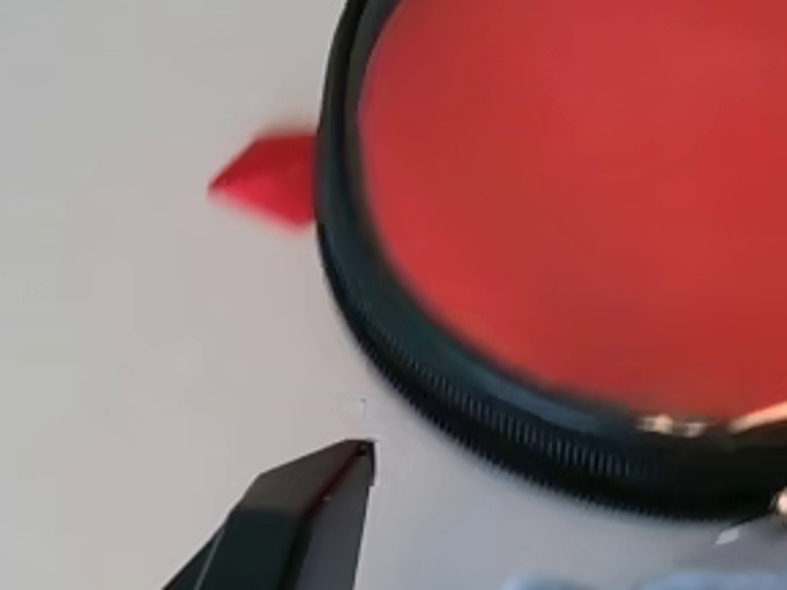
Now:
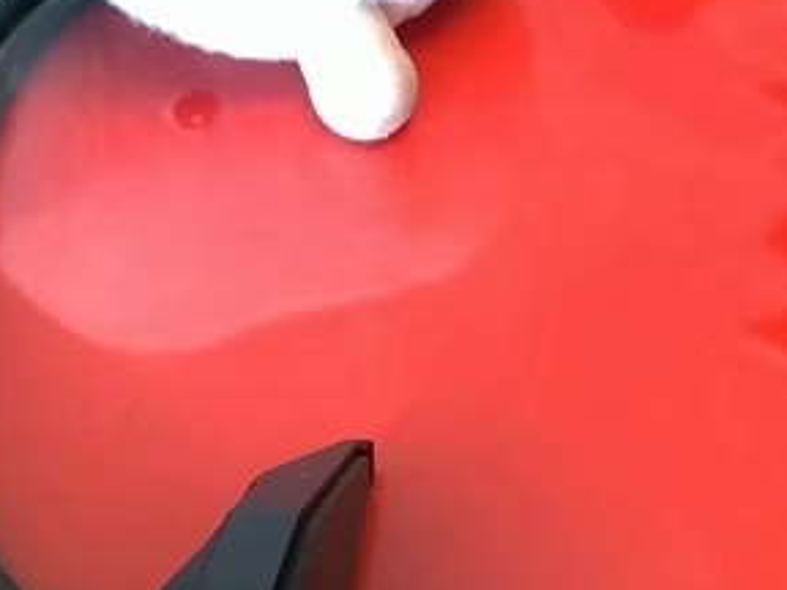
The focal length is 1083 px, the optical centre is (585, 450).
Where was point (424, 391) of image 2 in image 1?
[623, 191]
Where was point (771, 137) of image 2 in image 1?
out of view
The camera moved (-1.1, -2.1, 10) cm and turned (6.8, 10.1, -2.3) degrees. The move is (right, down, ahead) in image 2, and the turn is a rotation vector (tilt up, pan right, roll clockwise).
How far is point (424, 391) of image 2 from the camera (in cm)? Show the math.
Match in image 1: (623, 191)
Lens distortion: small
Without the rotation = (623, 191) rotated by (-6.8, -10.1, 2.3) degrees = (440, 320)
Parallax in y = 320 - 391 = -71 px
Pixels from centre = 320 - 450 = -130 px
Depth = (focal length * move down - pixels from centre * move ahead) / parallax = (1083 * (-2.1) - (-130) * 10) / (-71) = (-2274.3 - (-1300)) / (-71) = -974.3 / (-71) = 13.7 cm
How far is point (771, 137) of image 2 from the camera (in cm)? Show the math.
Match in image 1: out of view, so can't triangulate
Estimated depth: about 15.7 cm
